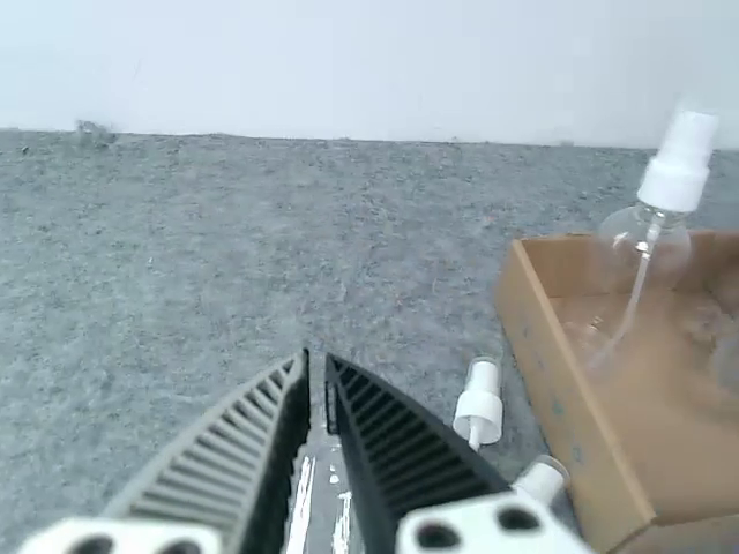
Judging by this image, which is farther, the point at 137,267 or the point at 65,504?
the point at 137,267

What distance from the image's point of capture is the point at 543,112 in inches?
22.44

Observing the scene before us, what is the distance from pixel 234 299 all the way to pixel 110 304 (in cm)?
9.0

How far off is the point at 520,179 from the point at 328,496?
1.171 ft

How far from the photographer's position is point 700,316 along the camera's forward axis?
393 mm

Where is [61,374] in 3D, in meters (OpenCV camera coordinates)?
(-0.205, 0.062, 0.349)

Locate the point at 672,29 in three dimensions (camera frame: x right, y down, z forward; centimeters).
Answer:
(29.8, -24.7, 50.9)

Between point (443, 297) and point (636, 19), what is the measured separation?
344mm

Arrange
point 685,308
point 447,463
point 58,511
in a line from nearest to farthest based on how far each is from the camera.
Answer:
1. point 447,463
2. point 58,511
3. point 685,308

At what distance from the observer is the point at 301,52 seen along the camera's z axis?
0.520 metres

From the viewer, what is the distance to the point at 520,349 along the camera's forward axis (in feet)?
1.201

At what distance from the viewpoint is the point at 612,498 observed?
0.255 m

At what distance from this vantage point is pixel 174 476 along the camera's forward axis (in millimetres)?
87

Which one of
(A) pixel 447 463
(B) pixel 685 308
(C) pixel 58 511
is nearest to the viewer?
(A) pixel 447 463

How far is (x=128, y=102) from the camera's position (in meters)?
0.550

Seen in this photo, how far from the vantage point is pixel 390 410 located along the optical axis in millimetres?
110

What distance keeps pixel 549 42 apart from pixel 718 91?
0.200m

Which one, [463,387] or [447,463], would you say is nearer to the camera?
[447,463]

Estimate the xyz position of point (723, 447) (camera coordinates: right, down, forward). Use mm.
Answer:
(225, 105, 329)

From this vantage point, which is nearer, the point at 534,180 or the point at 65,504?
the point at 65,504

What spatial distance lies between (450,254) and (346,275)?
9.2 centimetres

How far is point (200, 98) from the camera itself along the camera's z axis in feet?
1.804

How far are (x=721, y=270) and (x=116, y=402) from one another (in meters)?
0.438
